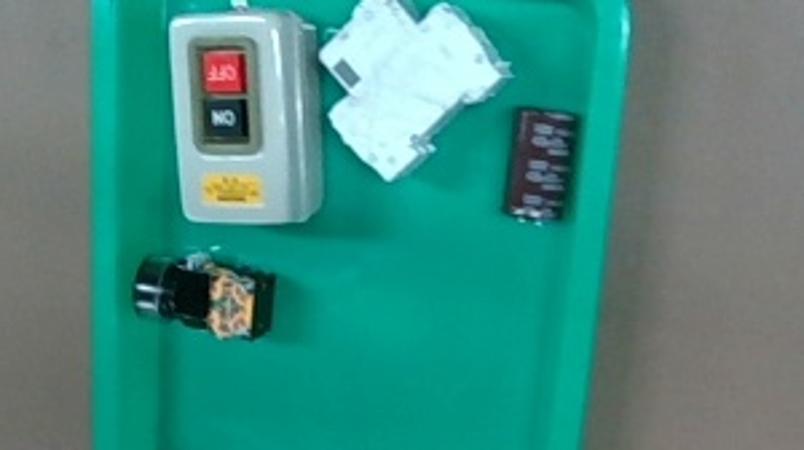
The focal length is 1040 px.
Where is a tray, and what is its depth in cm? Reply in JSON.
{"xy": [379, 448], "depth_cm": 56.2}
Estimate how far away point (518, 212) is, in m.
0.486
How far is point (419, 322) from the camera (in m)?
0.538
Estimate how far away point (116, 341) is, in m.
0.550
